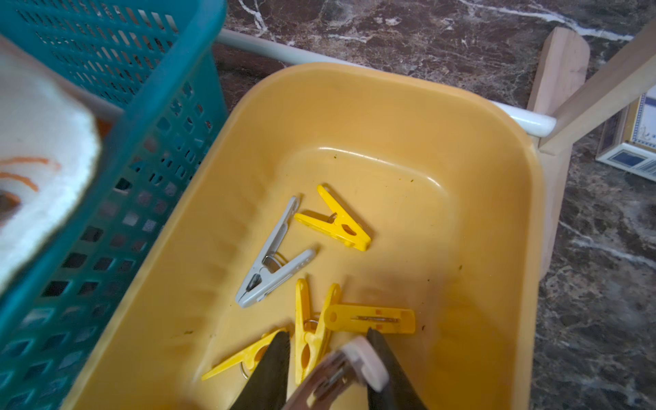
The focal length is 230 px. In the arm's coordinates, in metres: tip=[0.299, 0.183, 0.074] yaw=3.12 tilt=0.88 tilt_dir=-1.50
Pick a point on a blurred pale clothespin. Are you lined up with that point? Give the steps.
Blurred pale clothespin: at (362, 358)
Spot straight below the gripper: (333, 334)
Error right in the picture ≈ 0.014 m
Error up in the picture ≈ -0.004 m
Picture right, in the arm's axes = (cos(yaw), sin(yaw)) = (cos(3.12), sin(3.12)) = (-1.000, 0.022)
Picture up, in the arm's axes = (-sin(yaw), cos(yaw)) = (-0.022, -1.000)
Move = error right × picture right + error up × picture up = 0.014 × (-1.000, 0.022) + (-0.004) × (-0.022, -1.000) = (-0.014, 0.004) m
New position = tip + move = (0.299, 0.183) + (-0.014, 0.004) = (0.285, 0.187) m
Length of the move = √((-0.014)² + 0.004²) = 0.015 m
Lined up (within 0.02 m)? 0.015 < 0.02, so yes
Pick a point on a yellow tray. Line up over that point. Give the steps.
Yellow tray: at (462, 142)
Spot straight below the gripper: (333, 334)
Error right in the picture ≈ 0.079 m
Error up in the picture ≈ 0.100 m
Picture right, in the arm's axes = (cos(yaw), sin(yaw)) = (cos(3.12), sin(3.12)) = (-1.000, 0.022)
Picture up, in the arm's axes = (-sin(yaw), cos(yaw)) = (-0.022, -1.000)
Move = error right × picture right + error up × picture up = 0.079 × (-1.000, 0.022) + 0.100 × (-0.022, -1.000) = (-0.081, -0.098) m
New position = tip + move = (0.299, 0.183) + (-0.081, -0.098) = (0.218, 0.085) m
Length of the move = √((-0.081)² + (-0.098)²) = 0.127 m
Lined up before the move (within 0.02 m)? 0.127 ≥ 0.02, so no
